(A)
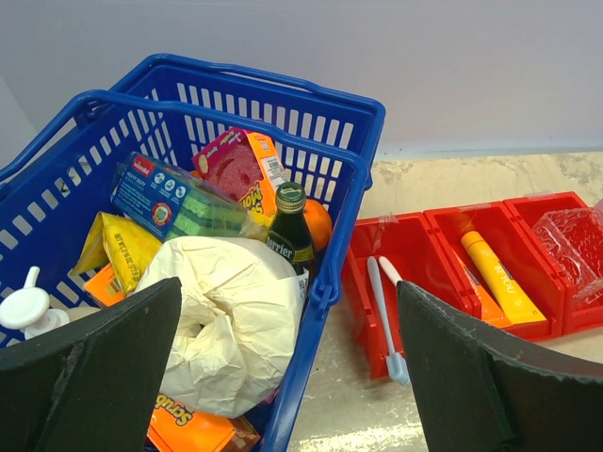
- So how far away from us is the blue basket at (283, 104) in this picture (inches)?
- Close to 16.8 inches.
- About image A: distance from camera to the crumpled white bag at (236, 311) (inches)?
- I'd estimate 9.0 inches.
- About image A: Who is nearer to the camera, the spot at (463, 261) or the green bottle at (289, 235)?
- The green bottle at (289, 235) is nearer.
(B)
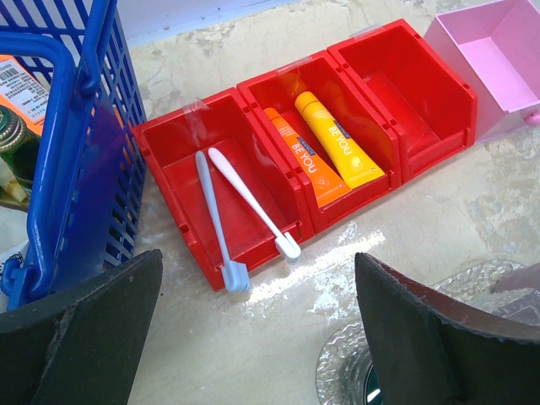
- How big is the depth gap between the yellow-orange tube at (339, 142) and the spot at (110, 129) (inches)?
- Around 4.5 inches deeper.
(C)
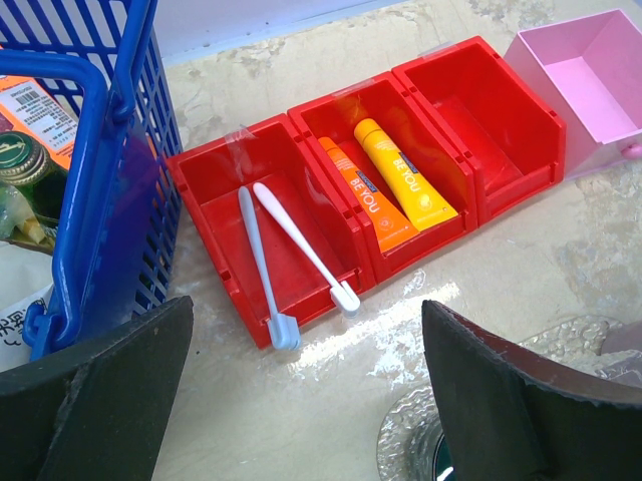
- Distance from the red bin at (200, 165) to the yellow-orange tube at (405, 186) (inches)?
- ~7.8 inches
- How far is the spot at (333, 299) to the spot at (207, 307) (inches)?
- Around 5.0 inches, point to point.
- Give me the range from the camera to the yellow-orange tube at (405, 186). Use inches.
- The yellow-orange tube at (405, 186) sits about 15.2 inches away.
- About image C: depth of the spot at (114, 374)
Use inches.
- 3.6 inches.
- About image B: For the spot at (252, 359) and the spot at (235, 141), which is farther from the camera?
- It would be the spot at (235, 141).
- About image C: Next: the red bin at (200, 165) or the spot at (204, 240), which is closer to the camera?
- the spot at (204, 240)
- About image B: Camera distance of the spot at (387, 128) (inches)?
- It's roughly 13.9 inches from the lens.
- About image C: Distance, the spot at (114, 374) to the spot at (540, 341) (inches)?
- That's roughly 15.4 inches.
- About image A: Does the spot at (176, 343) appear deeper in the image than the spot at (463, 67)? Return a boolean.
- false
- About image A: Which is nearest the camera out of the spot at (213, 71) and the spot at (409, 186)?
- That would be the spot at (213, 71).
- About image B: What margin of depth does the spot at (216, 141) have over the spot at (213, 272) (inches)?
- Roughly 3.8 inches.
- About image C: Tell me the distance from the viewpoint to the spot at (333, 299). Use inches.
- I'd estimate 13.1 inches.
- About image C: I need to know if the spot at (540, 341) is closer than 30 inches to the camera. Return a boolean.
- true
